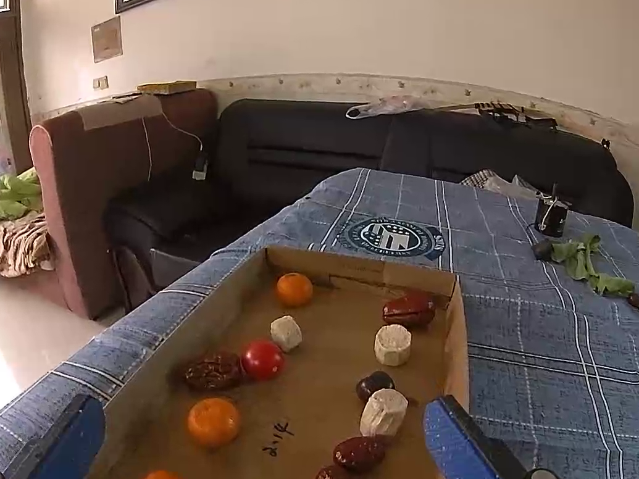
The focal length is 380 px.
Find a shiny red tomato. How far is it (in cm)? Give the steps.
Location: (262, 359)
Endpoints: (241, 364), (282, 355)
Apparent size = √((282 - 241)² + (364 - 355)²) = 42 px
Actual size ≈ 3.0 cm
Distance = focal length × actual size / apparent size = 380 × 3.0 / 42 = 27.1 cm
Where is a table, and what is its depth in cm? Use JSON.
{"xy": [576, 384], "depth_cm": 24.2}
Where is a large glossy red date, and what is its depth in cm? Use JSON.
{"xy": [409, 310], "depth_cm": 31.5}
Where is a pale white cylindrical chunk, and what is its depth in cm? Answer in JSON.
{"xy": [384, 413], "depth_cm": 20.9}
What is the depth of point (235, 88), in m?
1.80
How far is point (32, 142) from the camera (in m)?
1.21
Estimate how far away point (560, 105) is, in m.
1.09
